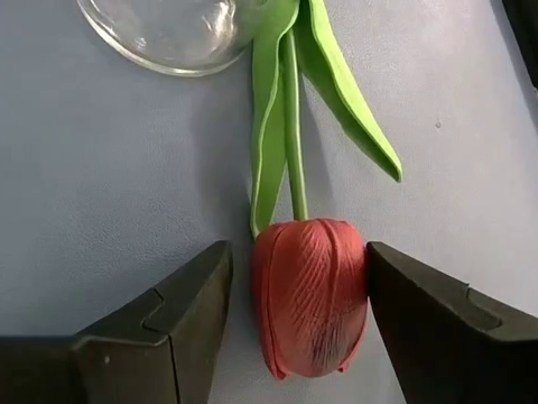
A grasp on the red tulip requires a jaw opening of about three centimetres.
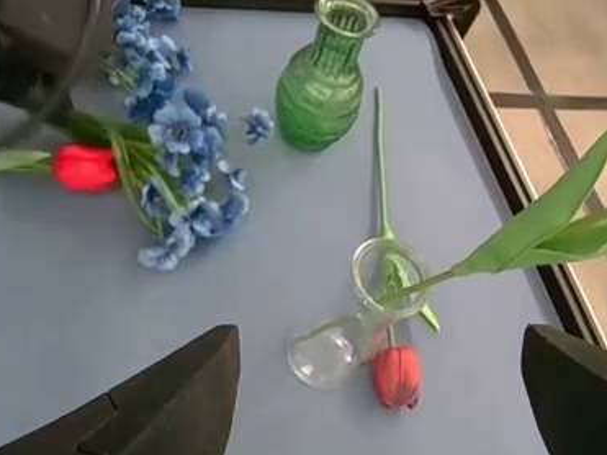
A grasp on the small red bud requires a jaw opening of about four centimetres.
